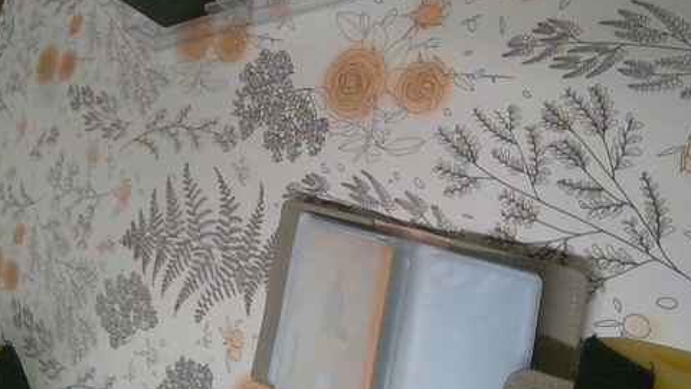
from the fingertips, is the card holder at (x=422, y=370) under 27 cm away yes
